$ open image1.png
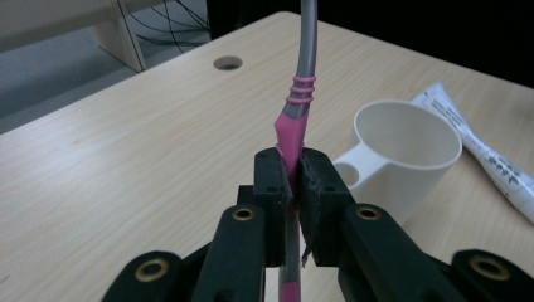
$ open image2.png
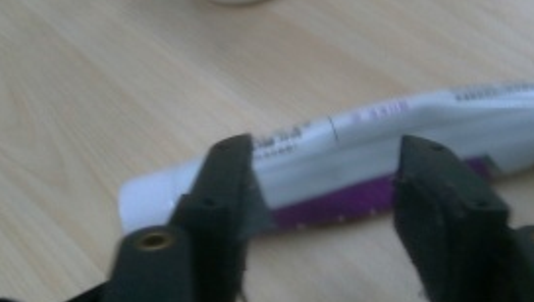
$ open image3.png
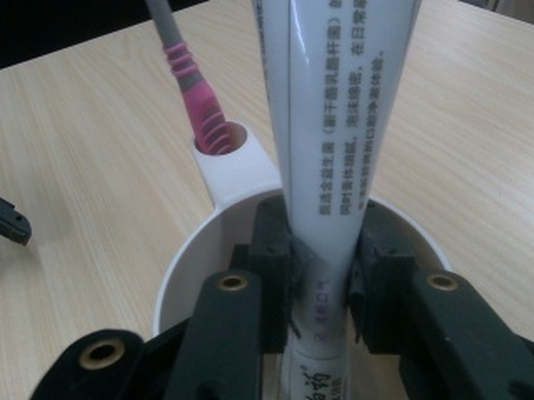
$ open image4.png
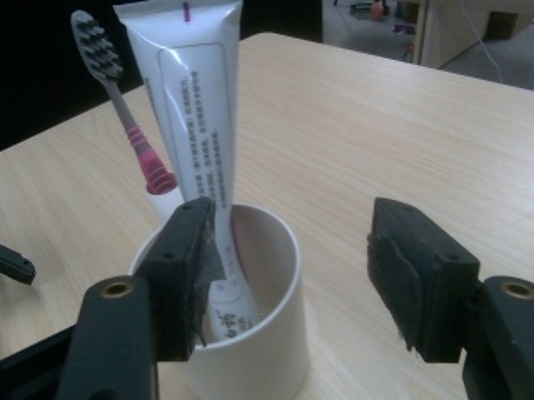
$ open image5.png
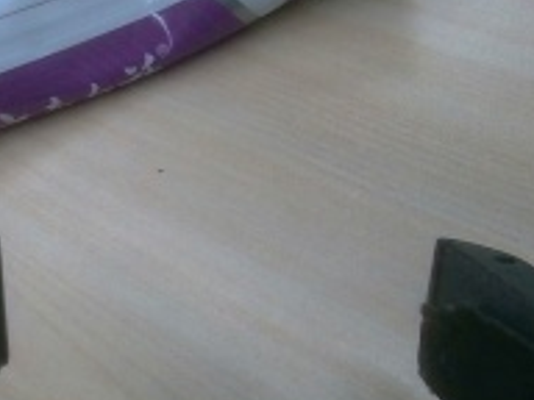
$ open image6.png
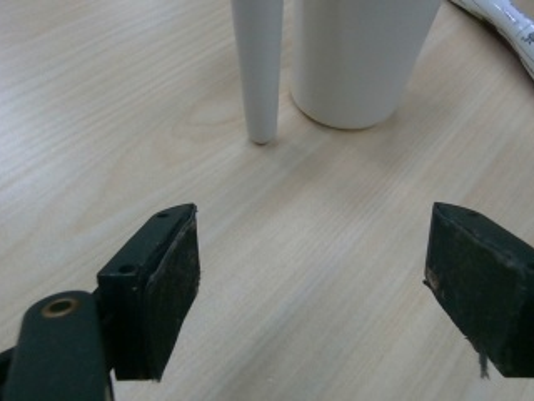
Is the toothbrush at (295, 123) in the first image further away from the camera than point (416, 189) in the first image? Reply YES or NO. NO
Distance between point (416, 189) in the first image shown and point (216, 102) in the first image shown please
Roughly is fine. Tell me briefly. Around 11in.
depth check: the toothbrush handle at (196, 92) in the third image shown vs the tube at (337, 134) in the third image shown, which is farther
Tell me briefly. The toothbrush handle is farther.
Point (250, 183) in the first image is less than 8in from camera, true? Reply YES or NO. NO
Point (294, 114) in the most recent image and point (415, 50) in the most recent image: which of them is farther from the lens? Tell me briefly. Looks like point (294, 114) in the most recent image.
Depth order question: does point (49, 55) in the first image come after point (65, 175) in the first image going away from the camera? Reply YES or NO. YES
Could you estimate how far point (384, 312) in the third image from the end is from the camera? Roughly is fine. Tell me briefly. 9in, roughly.
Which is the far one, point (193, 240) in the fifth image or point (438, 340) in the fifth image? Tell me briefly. That would be point (193, 240) in the fifth image.
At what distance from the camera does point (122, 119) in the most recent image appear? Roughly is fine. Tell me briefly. Close to 9in.
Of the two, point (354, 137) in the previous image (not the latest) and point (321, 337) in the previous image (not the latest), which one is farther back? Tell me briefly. Point (354, 137) in the previous image (not the latest) lies farther out.
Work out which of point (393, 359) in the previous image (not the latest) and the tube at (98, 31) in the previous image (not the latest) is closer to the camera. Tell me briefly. Point (393, 359) in the previous image (not the latest), by the look of it.
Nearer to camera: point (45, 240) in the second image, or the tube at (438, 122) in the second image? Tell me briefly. Should be the tube at (438, 122) in the second image.
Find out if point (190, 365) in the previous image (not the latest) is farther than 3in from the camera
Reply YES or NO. YES
